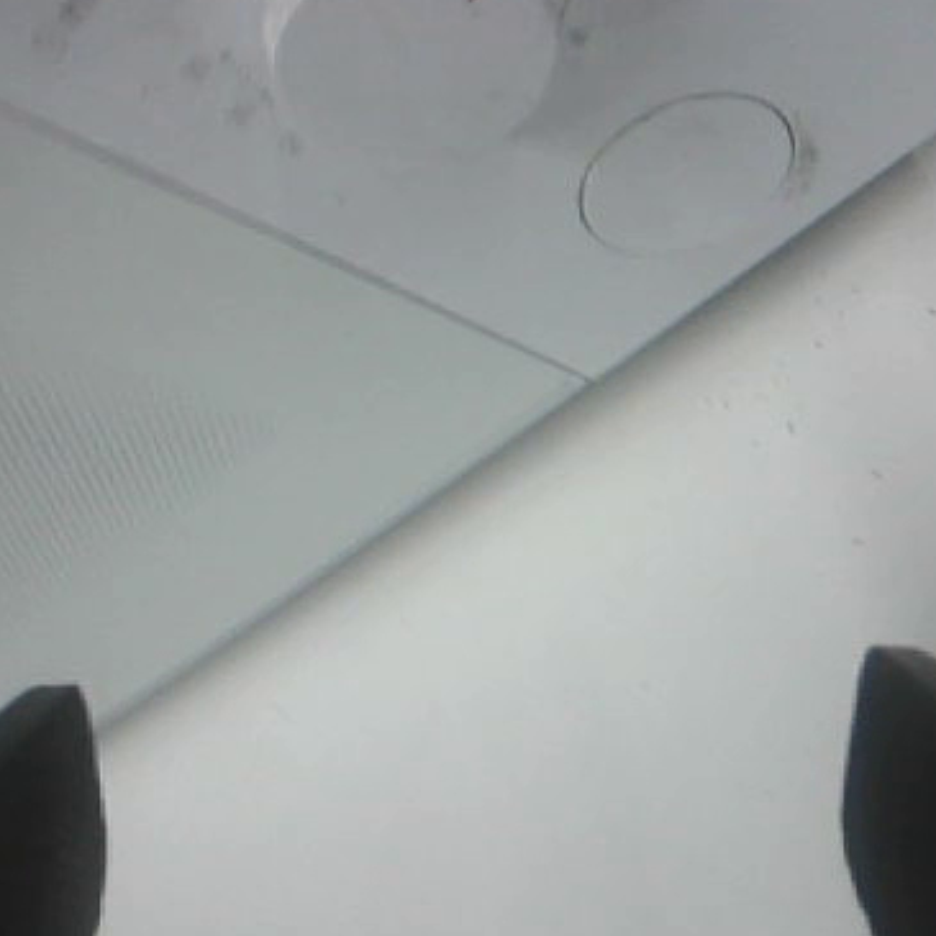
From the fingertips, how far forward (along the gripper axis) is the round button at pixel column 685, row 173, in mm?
106 mm
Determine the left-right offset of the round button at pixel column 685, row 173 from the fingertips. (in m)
0.042 m to the right
